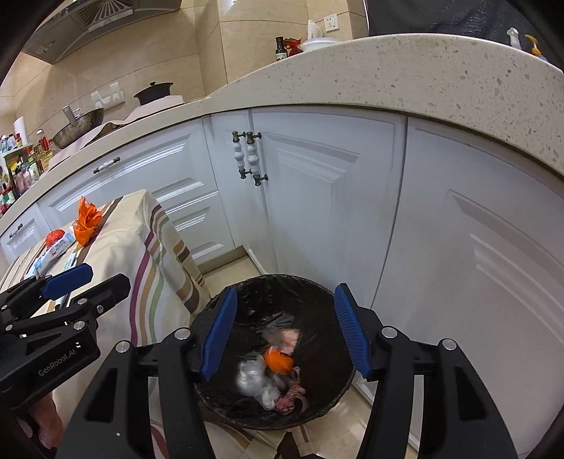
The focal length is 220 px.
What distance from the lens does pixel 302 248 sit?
1.426 ft

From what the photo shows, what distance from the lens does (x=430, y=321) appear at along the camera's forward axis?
0.637ft

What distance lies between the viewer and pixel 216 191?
2.787ft

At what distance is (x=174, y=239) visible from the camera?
53.2 centimetres

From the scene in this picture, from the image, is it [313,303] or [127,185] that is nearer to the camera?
[313,303]

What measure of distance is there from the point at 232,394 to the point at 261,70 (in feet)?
1.624

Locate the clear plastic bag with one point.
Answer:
(249, 376)

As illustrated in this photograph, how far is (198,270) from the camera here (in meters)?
0.657

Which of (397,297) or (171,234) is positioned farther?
(171,234)

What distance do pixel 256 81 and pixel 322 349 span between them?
0.440 meters

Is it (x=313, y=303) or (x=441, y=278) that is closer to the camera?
(x=441, y=278)

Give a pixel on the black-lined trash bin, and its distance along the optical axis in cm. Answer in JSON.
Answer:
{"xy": [317, 293], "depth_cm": 36.5}

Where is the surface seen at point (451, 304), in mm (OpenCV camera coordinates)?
(168, 67, 163)

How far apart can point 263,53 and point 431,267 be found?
98.0 cm

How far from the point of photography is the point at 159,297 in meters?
0.292

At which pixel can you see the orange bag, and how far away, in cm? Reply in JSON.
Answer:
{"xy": [279, 360], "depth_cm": 34.2}

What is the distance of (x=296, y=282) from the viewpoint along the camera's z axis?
0.385 metres

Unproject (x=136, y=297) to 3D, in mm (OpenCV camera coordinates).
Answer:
(-212, 85, 249)

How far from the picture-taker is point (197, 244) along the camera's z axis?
923mm

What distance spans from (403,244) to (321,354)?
23.4 cm
